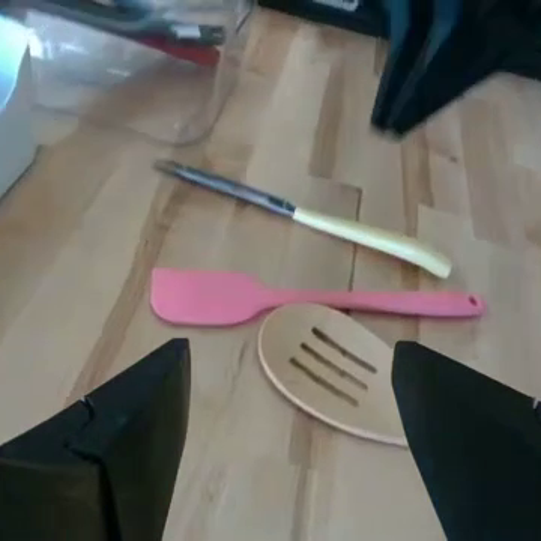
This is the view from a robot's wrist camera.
(1) For the gripper to line up with the slotted wooden spatula near column 329, row 368, what vertical move in the gripper's own frame is needed (mm)? Just the number. Positive means down.
Solution: +82
(2) How far past the fingertips, in the pointing direction, is the cream handle near column 367, row 238 (mm)? Just the number.
Solution: 216
(3) how much to nudge the hand left or right for the slotted wooden spatula near column 329, row 368
Measure in mm. Just the number. Positive means left.
Solution: -32
(4) Is the cream handle near column 367, row 238 left or right of the gripper, and by how much (mm)? Just the number. Count left as positive.
Solution: -66
(5) How deep is the pink spatula near column 277, row 296 relative to the fingertips, in the gripper's pointing direction (mm)? Just the number.
Solution: 170
